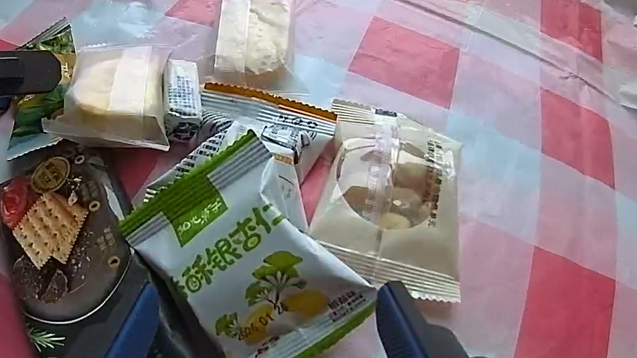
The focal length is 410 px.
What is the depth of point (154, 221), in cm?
13.7
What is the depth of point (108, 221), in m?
0.143
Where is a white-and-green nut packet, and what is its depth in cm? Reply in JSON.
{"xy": [274, 300], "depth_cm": 12.5}
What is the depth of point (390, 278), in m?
0.142
